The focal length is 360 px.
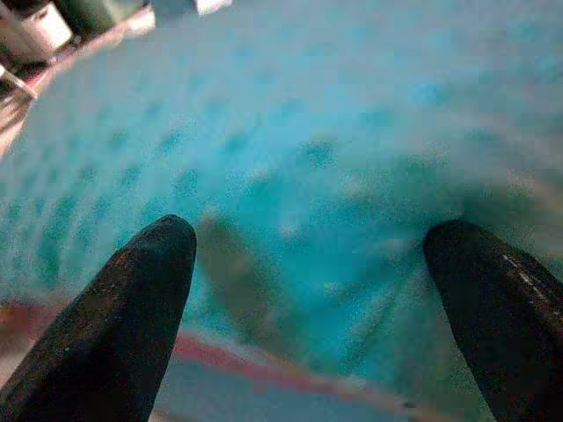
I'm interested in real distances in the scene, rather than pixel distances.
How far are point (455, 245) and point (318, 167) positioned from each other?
1.67 inches

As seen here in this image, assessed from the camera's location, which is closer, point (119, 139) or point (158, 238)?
point (158, 238)

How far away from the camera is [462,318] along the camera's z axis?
0.283 ft

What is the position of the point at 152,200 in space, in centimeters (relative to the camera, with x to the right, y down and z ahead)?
(-4.6, -0.2, 12.9)

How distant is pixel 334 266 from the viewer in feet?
0.34

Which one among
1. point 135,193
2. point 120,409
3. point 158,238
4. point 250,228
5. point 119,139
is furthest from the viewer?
point 119,139

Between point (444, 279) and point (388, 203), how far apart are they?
0.080 ft

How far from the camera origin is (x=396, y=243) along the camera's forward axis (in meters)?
0.10

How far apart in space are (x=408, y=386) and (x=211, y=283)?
0.07 m

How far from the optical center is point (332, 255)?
10.2 centimetres

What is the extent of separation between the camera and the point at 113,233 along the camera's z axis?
132 millimetres

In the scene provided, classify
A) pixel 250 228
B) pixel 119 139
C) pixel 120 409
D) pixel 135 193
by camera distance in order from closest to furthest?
pixel 120 409 → pixel 250 228 → pixel 135 193 → pixel 119 139

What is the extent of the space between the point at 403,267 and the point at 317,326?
30 mm

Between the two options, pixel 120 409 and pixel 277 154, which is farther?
pixel 277 154

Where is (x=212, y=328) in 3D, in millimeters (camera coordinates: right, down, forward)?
(-22, 39, 116)

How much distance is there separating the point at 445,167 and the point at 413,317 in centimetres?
4.3

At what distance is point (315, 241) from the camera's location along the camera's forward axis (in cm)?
10.3

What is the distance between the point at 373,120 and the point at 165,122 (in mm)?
88

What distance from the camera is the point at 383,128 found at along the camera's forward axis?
0.11m

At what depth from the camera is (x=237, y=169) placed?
119 mm

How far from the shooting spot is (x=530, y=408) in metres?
0.07

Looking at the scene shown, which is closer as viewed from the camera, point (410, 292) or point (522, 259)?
point (522, 259)

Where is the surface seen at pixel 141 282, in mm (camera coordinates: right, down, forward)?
(-28, 15, 70)
